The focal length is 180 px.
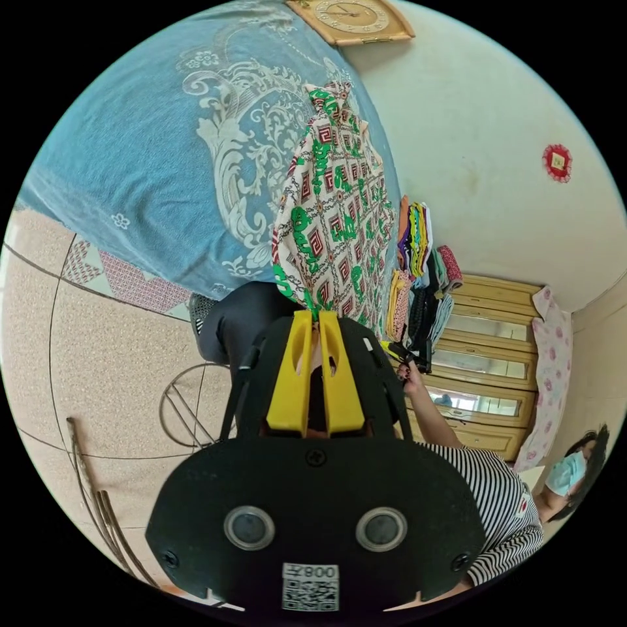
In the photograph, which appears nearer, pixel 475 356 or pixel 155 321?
pixel 155 321

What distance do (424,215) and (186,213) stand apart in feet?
4.09

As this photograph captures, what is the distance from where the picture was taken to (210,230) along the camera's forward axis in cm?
17.9

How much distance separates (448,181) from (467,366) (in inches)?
64.18

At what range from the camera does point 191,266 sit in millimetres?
219

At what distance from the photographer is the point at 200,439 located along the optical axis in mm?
775

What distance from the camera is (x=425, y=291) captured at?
1312 millimetres

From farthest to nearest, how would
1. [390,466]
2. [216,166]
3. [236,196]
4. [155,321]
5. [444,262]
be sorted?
[444,262] > [155,321] > [236,196] > [216,166] > [390,466]

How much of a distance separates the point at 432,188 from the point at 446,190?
96 millimetres

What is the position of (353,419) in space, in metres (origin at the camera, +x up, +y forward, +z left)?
(-0.038, 0.063, -0.014)

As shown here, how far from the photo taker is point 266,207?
0.21 meters

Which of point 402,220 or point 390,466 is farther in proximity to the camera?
point 402,220

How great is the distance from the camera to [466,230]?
1071mm

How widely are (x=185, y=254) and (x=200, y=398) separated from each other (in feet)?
2.78

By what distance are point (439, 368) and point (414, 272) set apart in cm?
108.0

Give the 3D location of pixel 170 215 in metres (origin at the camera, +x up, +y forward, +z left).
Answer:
(0.111, 0.141, 0.155)

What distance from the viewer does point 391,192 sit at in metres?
0.77

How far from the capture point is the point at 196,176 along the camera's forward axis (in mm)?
127

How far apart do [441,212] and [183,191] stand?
1.53 meters

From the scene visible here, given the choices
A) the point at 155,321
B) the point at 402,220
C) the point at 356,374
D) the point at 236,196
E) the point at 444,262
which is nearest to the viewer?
the point at 356,374

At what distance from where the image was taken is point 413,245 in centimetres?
91.7

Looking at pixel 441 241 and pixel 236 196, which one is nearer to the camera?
pixel 236 196

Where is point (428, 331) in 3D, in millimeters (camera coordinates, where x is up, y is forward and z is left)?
(-97, 1220, -846)
